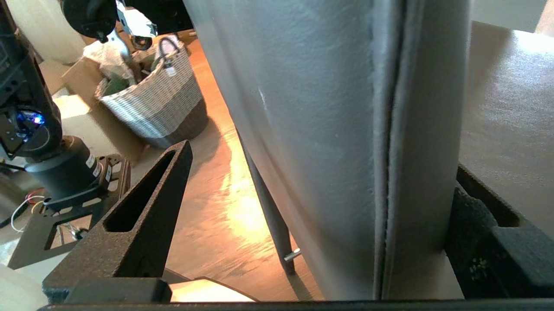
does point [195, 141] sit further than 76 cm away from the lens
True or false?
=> True
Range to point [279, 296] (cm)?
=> 74.2 cm
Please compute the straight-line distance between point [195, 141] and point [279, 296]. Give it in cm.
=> 92.3 cm
